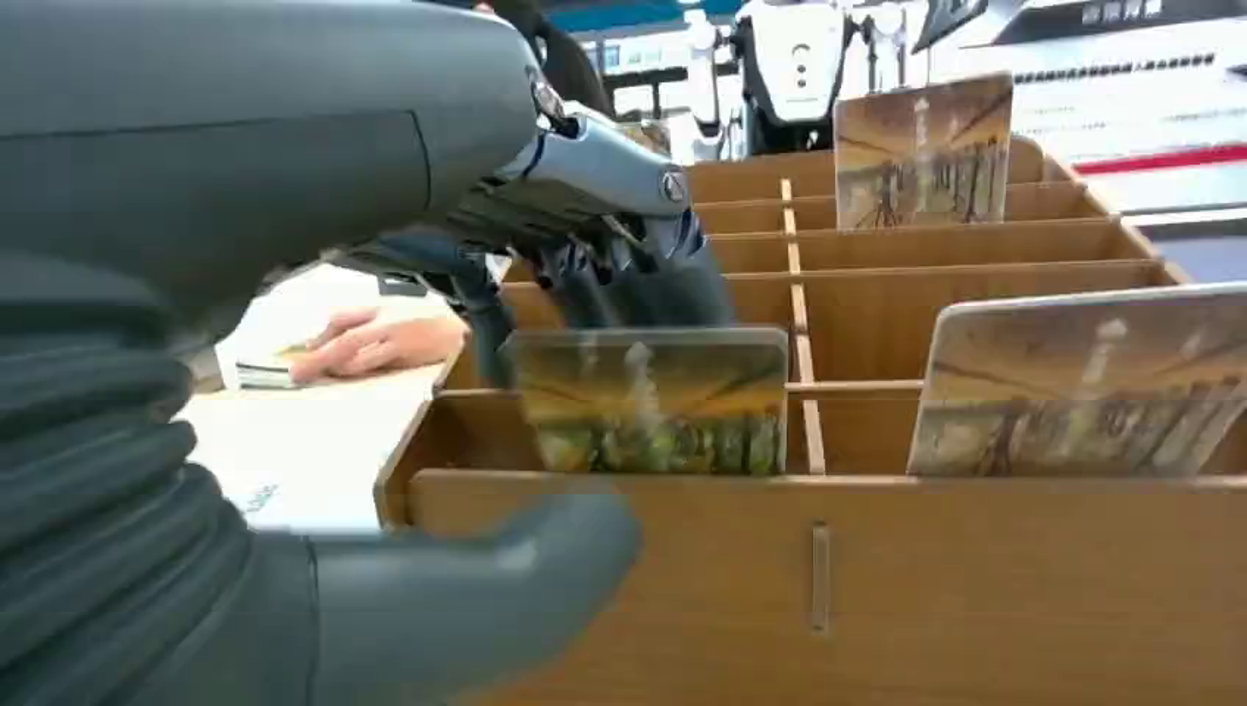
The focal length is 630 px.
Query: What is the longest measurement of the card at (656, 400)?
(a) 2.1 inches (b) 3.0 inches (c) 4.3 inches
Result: a
